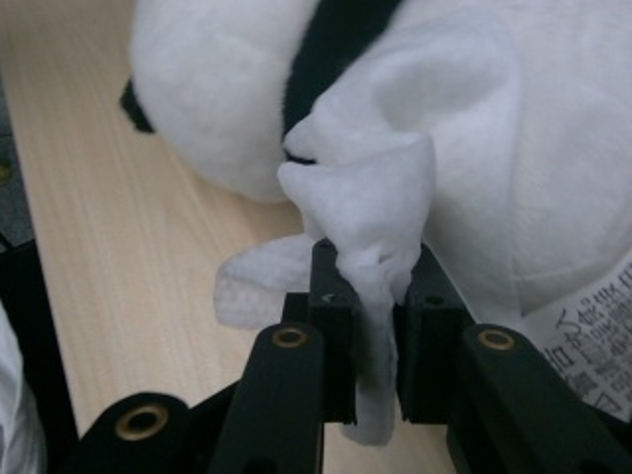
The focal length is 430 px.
How far back from the lens is point (10, 224)? I need it in cm. Leave out the unit. 105.8
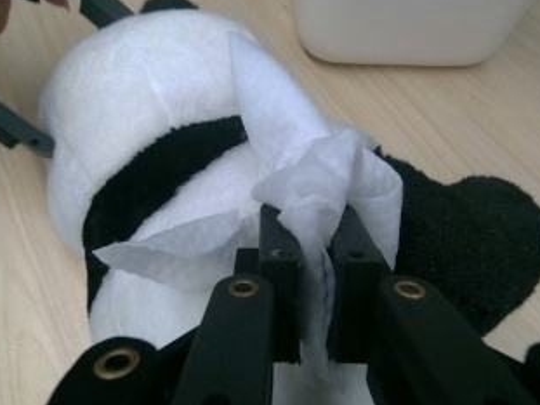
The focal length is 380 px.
How far back from the lens is point (6, 66)? I need it in cm. Leave out the unit. 29.5
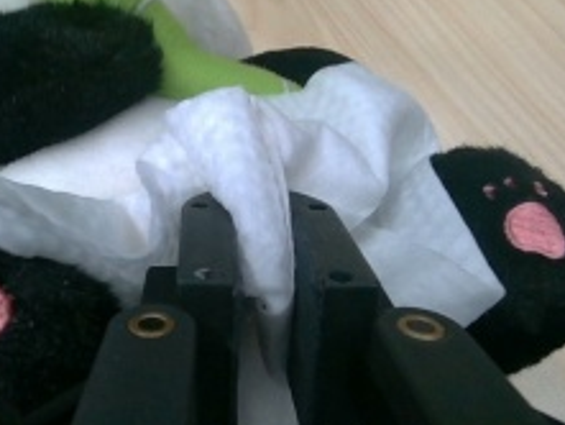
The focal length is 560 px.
How far back from the lens is point (262, 234)? I need it in cm. Leave out the unit. 9.2
